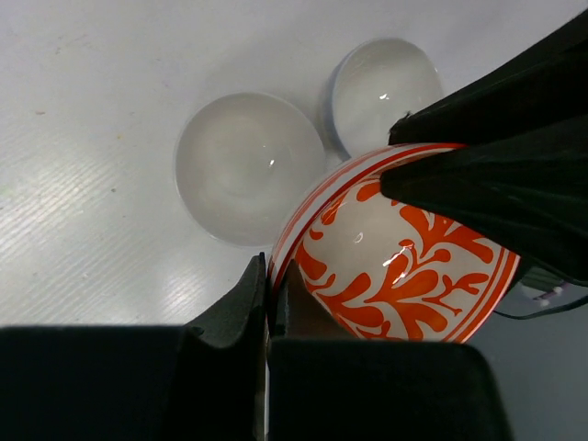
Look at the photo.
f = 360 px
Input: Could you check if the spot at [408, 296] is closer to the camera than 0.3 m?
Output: Yep
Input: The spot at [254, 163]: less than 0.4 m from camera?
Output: Yep
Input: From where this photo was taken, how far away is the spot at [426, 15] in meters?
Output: 0.381
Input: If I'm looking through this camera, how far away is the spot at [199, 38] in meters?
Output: 0.303
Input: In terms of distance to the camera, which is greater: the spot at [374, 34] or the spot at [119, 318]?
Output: spot at [374, 34]
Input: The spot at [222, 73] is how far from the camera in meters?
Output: 0.313
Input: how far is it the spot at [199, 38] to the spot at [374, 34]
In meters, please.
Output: 0.175
